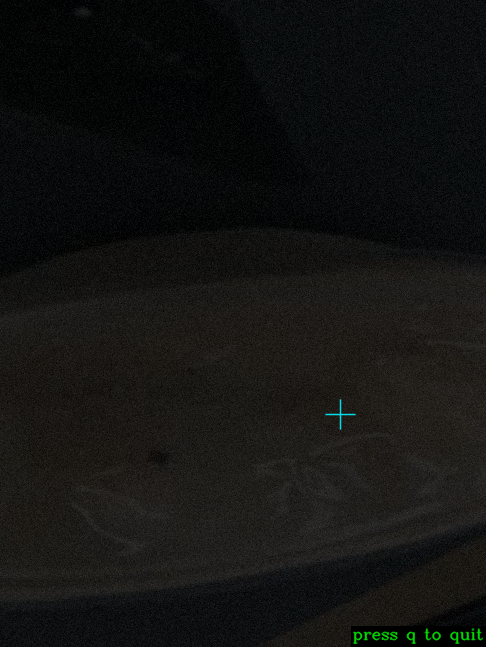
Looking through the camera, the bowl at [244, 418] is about 23.2cm away.
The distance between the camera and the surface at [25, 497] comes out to 22.1cm.
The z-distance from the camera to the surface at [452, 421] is 22.0cm.
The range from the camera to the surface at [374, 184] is 21.7cm.
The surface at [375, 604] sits 44.8cm from the camera.
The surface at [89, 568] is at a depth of 22.4cm.
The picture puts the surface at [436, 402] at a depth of 22.0cm.
